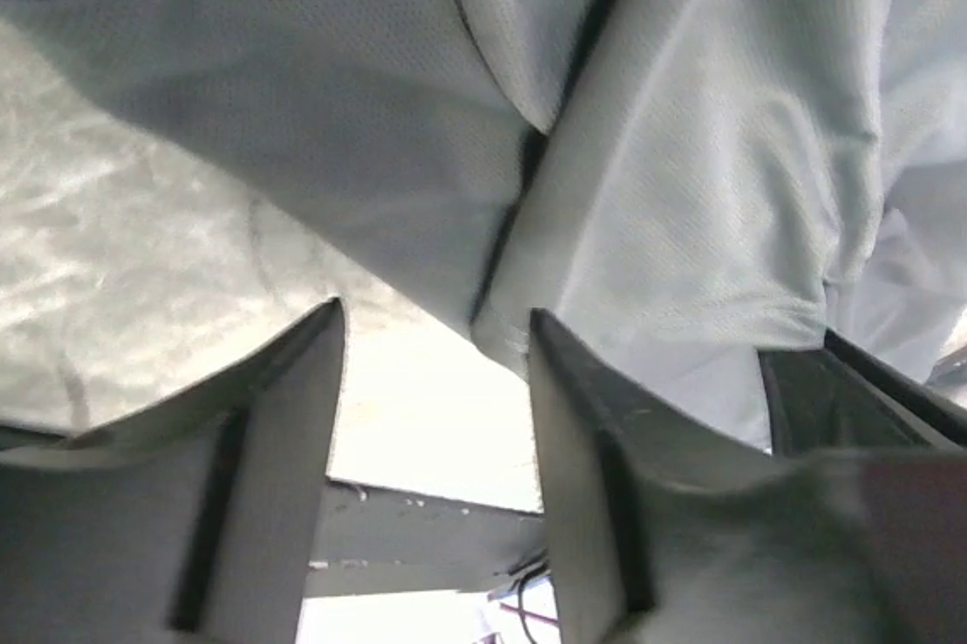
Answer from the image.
### how far forward along the approach axis is the grey cloth at <658, 87> relative to the finger tips
approx. 1.9 inches

### so is the grey cloth at <658, 87> left of the tool tip or what
(yes/no)
no

